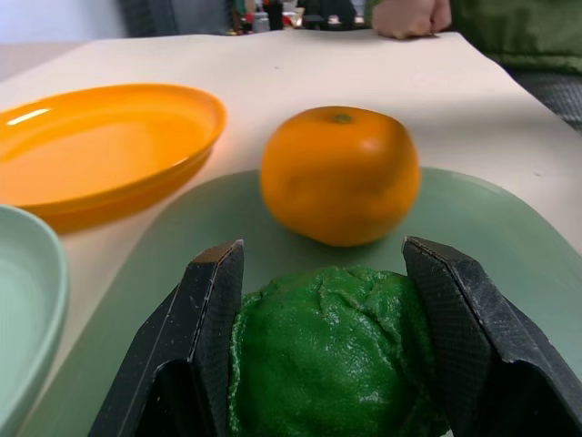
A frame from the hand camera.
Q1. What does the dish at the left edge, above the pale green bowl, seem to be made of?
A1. It seems to be made of smooth, shiny plastic.

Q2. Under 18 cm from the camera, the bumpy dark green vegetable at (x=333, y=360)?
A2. Yes

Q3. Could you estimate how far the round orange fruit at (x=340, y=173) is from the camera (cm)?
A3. I'd estimate 14.8 cm.

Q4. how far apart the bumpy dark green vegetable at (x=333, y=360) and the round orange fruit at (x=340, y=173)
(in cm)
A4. My estimate is 9.0 cm.

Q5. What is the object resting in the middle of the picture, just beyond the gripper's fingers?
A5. It is a round orange fruit that looks like a mandarin or persimmon.

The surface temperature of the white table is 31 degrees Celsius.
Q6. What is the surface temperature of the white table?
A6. The white table's surface temperature is 31 degrees Celsius.

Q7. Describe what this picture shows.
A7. A black two-fingered gripper holds a bumpy green object over a green plate with an orange fruit on it, with other dishes on a white table and a person's hand in the background.

